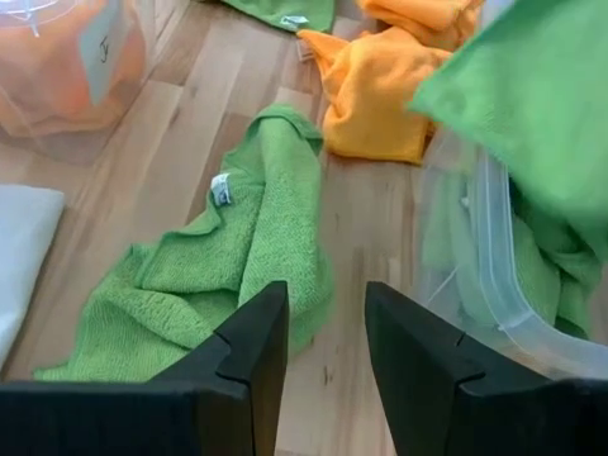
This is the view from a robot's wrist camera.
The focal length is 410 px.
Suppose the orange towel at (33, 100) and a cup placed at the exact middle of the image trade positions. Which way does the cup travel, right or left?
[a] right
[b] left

b

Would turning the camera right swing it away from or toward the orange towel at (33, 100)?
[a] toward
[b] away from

b

